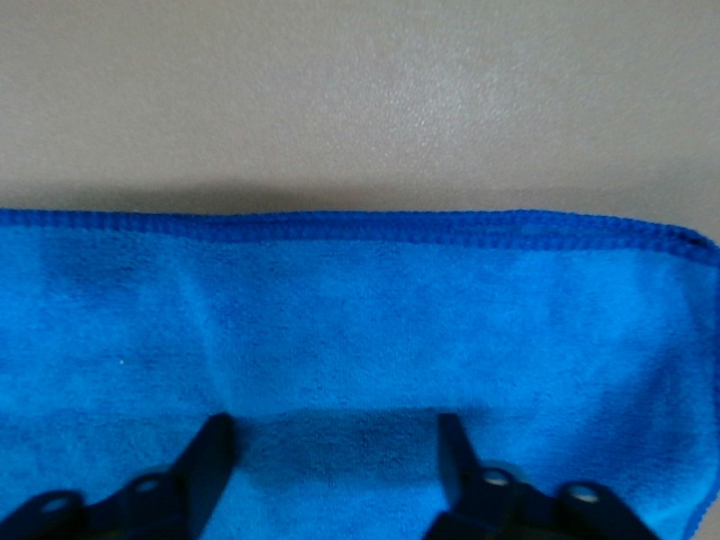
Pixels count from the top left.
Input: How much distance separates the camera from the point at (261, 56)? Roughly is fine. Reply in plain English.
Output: Looking through the camera, the point at (261, 56) is about 12cm away.
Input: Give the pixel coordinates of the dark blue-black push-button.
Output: This photo doesn't show any dark blue-black push-button.
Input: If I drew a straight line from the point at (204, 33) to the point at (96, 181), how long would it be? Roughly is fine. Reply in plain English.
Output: Going straight from the point at (204, 33) to the point at (96, 181) covers 5cm.
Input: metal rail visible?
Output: No.
